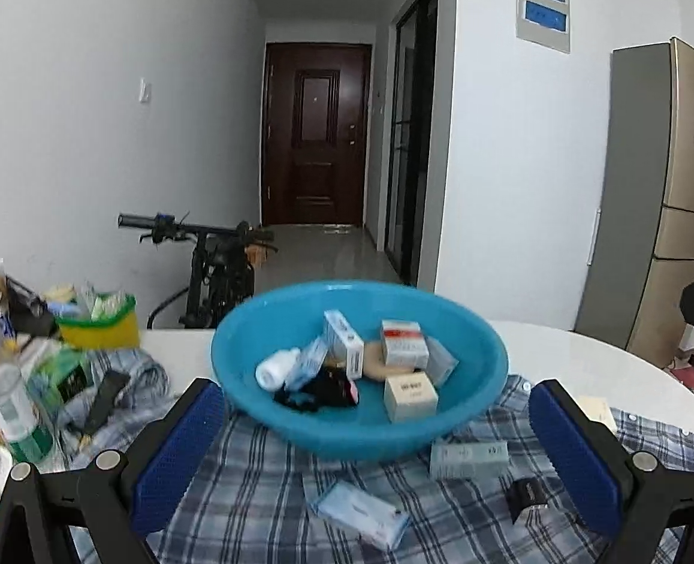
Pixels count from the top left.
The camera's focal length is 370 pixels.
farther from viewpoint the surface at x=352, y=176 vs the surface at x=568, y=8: the surface at x=352, y=176
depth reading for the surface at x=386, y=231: 11 feet
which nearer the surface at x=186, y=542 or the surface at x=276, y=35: the surface at x=186, y=542
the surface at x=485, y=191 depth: 5 feet
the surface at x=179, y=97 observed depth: 5 feet
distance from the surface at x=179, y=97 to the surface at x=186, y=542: 6 feet
